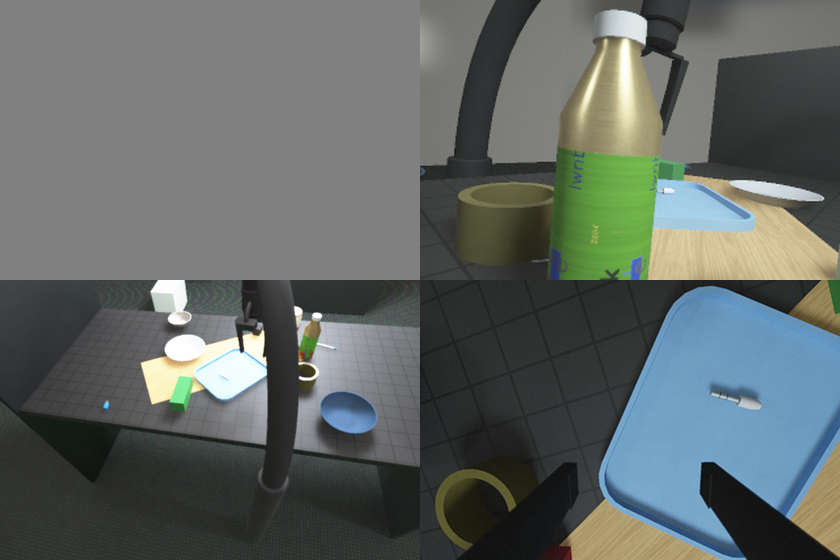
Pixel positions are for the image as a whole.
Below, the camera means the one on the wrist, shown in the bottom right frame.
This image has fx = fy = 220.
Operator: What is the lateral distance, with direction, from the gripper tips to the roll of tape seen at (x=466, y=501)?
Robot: 8.1 in left.
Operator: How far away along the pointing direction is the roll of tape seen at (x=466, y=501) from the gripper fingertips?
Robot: ~4.7 in.
